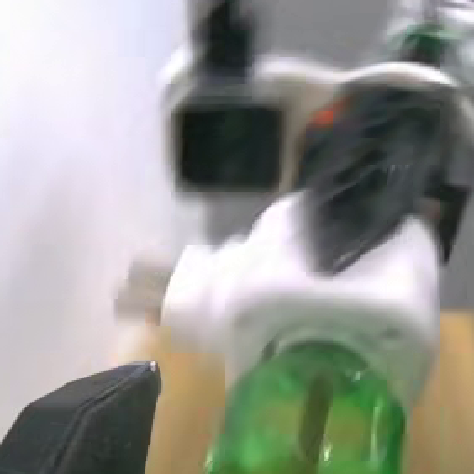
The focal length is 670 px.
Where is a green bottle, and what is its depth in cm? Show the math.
Location: (305, 456)
Endpoints: (216, 442), (400, 452)
Span in pixels = sqrt((400 - 216)^2 + (452 - 442)^2) = 184 px
True span: about 3.5 cm
Distance = focal length * true span / span in pixels = 670 * 3.5 / 184 = 12.7 cm
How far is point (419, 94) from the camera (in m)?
0.201
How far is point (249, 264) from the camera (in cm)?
14.3
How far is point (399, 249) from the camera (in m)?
0.148
